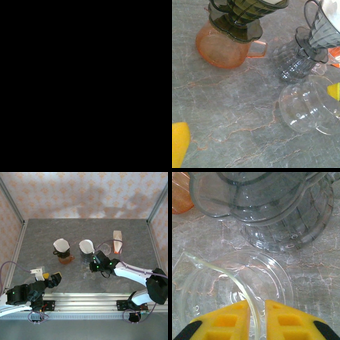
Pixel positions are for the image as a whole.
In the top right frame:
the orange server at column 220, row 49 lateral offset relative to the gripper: Left: 4 inches.
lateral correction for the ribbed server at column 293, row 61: Right.
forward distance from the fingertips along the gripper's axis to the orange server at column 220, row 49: 9 inches.
